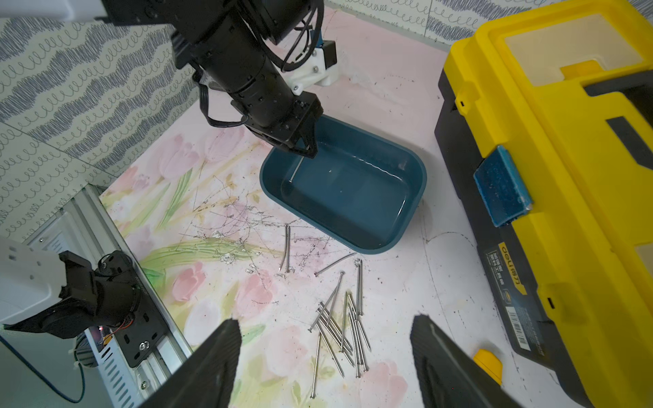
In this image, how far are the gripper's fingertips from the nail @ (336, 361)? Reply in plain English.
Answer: That's about 27.7cm.
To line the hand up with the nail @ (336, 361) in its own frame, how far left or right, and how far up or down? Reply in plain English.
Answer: To center the nail @ (336, 361) on the tool axis, the gripper moves 1.7cm to the right and 24.5cm down.
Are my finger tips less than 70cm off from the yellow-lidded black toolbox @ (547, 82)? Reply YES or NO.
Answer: YES
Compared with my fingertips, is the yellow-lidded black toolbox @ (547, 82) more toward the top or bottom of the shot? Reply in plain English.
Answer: The yellow-lidded black toolbox @ (547, 82) is closer to the top edge than the fingertips.
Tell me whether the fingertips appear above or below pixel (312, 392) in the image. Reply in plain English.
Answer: The fingertips appear above pixel (312, 392) in the image.
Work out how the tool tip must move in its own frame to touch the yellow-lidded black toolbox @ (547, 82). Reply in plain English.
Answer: It's 21.2cm to the right, 8.3cm up and 17.9cm forward.
